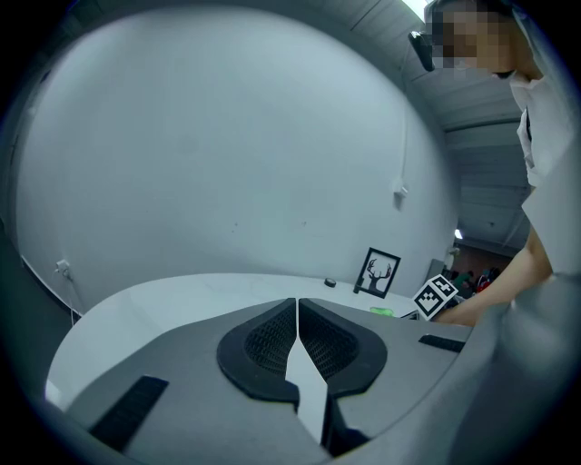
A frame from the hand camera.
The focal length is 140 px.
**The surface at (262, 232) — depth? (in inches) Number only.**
18.8

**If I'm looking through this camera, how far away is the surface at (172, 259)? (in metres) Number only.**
0.381

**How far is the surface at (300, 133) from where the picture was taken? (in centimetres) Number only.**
45.5

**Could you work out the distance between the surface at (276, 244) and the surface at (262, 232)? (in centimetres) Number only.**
6.7

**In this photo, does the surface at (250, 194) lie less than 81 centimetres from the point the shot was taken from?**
yep

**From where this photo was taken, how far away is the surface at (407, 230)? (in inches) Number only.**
30.5

